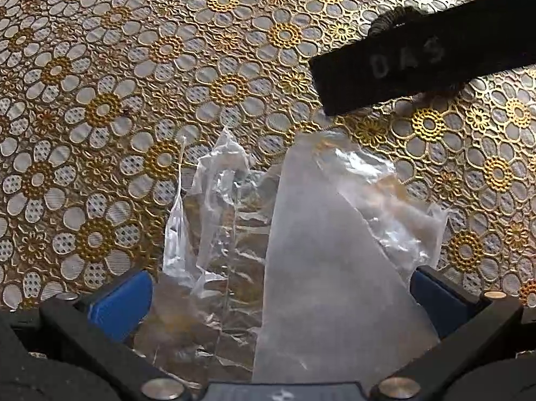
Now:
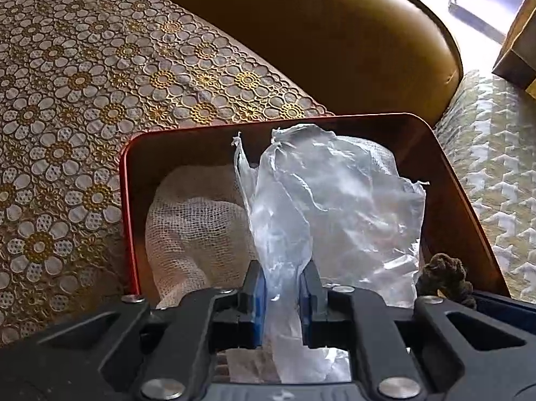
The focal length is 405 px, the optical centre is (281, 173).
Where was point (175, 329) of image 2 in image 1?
on the gripper
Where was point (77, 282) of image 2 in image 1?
out of view
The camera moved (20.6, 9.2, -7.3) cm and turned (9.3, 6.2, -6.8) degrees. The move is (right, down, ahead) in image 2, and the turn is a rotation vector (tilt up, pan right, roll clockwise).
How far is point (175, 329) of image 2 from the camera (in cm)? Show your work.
Same point in image 1: it moves with the camera, so can't triangulate
Depth ≈ 7.7 cm
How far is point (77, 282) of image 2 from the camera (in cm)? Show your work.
Same point in image 1: out of view, so can't triangulate
Depth ≈ 19.5 cm
